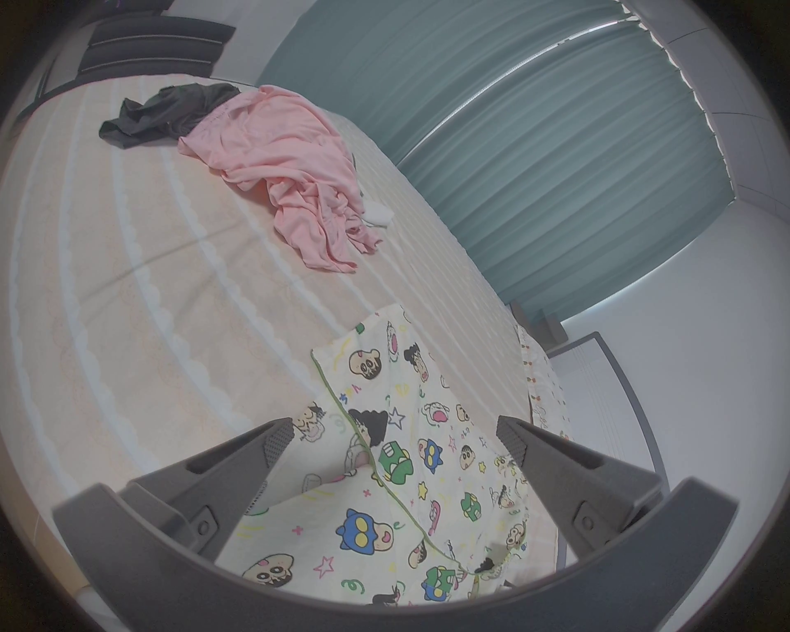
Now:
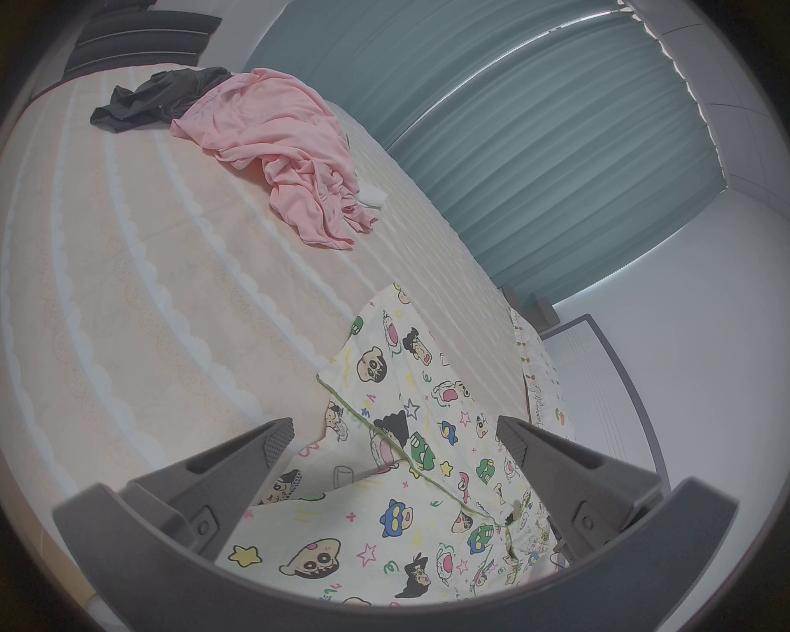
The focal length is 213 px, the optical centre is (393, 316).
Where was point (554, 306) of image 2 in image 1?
[563, 323]
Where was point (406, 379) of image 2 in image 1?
[402, 404]
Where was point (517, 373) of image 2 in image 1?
[522, 394]
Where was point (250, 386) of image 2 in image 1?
[246, 409]
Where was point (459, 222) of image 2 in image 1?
[466, 238]
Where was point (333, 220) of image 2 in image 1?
[336, 243]
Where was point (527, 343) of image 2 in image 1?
[534, 363]
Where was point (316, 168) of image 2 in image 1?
[320, 190]
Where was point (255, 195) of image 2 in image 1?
[260, 216]
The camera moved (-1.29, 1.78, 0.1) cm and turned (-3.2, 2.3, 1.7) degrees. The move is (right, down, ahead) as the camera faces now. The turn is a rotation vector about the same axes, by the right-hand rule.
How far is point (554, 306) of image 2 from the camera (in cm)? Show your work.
In image 1: (563, 323)
Lens distortion: too large to triangulate
Depth by eye ≈ 141.5 cm
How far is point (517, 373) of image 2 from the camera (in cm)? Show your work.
In image 1: (522, 394)
Lens distortion: too large to triangulate
Depth by eye ≈ 70.6 cm
